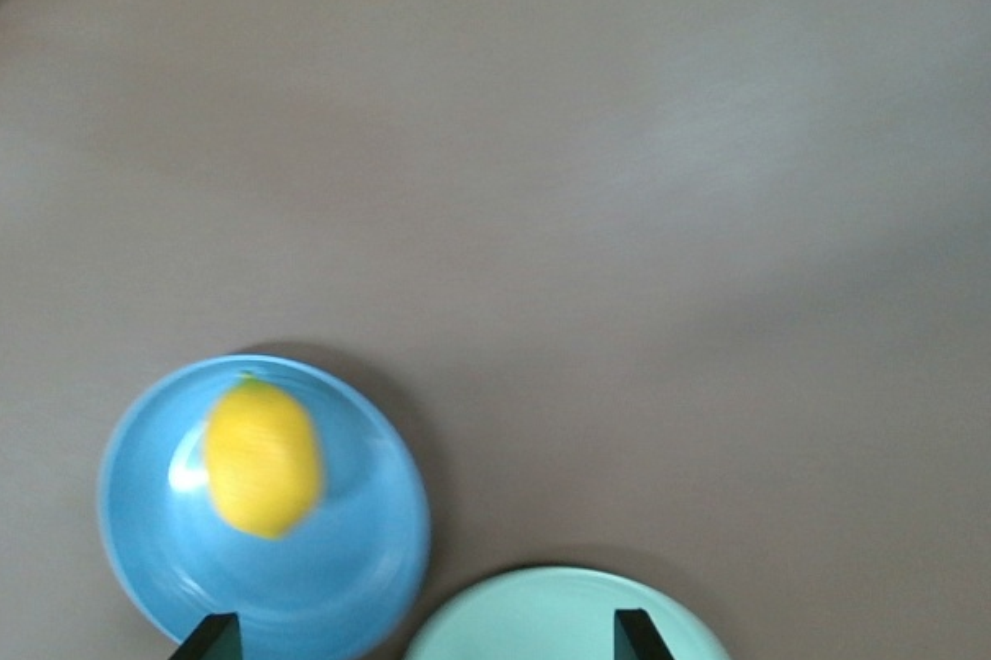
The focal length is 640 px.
1. What is the lateral distance, with direction, from the gripper tips to the blue plate at pixel (354,601)?
left by 5.8 centimetres
2. Looking through the gripper camera, what's the vertical distance between the gripper's aim line and the lemon at pixel (262,457)?
up by 0.7 centimetres
3. What's the sideways correction so the jaws line up with the lemon at pixel (262,457)?
left by 9.3 centimetres
4. How far from the camera would you say the lemon at pixel (262,457) is?
32.0 centimetres
